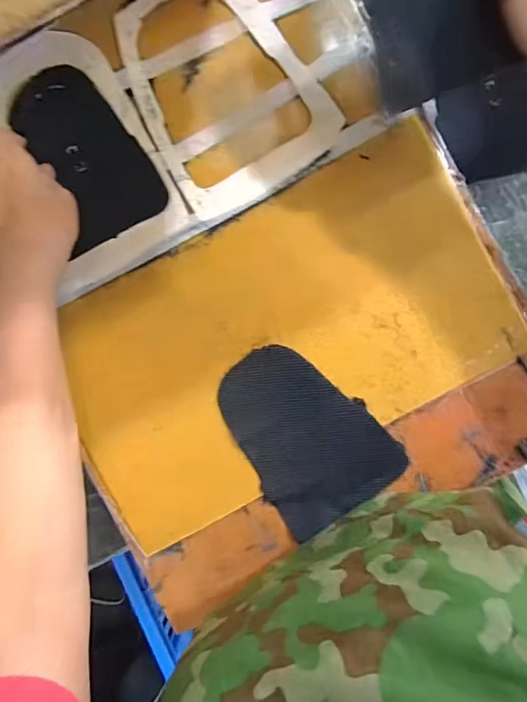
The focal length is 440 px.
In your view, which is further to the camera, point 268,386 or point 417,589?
point 268,386

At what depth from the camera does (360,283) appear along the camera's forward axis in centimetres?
33.4

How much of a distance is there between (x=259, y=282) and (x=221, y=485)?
0.163m

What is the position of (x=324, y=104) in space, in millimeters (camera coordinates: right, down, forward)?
(47, -189, 326)

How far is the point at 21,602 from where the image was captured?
0.263 m

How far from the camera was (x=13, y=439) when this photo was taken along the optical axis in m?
0.272

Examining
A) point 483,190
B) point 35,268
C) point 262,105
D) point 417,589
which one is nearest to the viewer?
point 417,589

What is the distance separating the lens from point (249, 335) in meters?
0.342

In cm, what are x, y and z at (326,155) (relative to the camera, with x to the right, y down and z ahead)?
(4.9, -15.1, 33.1)

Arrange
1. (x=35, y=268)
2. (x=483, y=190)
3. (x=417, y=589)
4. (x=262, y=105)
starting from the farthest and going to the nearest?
(x=483, y=190)
(x=262, y=105)
(x=35, y=268)
(x=417, y=589)

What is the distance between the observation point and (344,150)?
329mm

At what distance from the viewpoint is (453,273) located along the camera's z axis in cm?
33.2

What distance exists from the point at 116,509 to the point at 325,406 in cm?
18.6

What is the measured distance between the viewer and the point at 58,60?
33.5cm

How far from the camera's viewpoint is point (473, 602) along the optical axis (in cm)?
18.9

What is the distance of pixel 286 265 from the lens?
334 mm

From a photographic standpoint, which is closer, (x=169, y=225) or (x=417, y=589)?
(x=417, y=589)

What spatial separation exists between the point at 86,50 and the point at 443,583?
42.7cm

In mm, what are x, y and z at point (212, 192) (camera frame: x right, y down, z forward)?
(-40, -124, 334)

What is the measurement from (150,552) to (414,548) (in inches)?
8.32

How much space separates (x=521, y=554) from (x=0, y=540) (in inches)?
11.07

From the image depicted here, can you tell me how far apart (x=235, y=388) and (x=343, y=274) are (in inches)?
4.78
